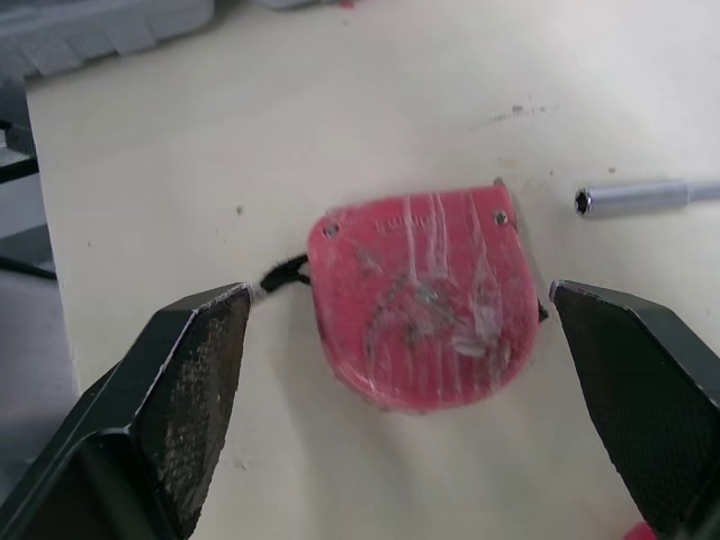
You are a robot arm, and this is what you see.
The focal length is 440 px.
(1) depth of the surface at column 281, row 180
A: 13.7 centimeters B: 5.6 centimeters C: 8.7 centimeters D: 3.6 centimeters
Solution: A
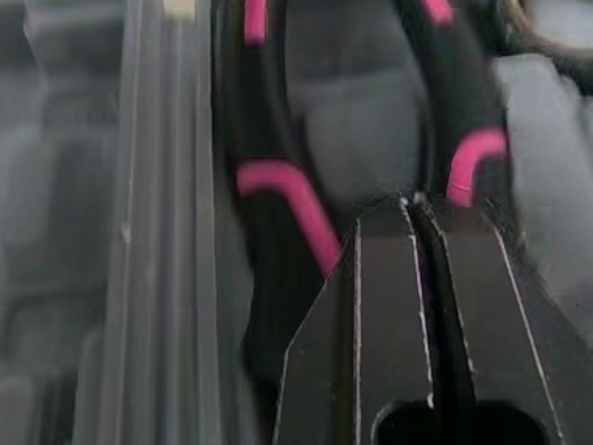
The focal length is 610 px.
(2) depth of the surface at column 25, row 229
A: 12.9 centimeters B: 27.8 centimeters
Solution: A
